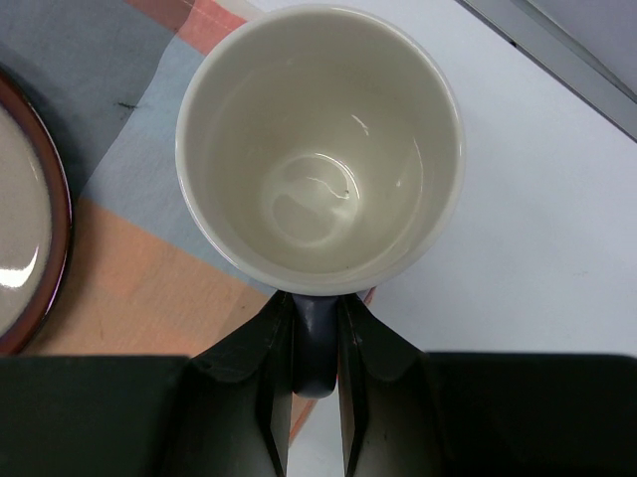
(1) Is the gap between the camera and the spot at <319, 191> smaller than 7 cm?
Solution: no
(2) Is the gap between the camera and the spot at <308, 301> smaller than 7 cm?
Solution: no
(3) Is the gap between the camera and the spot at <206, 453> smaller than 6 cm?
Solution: yes
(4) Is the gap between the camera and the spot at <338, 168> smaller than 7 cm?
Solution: no
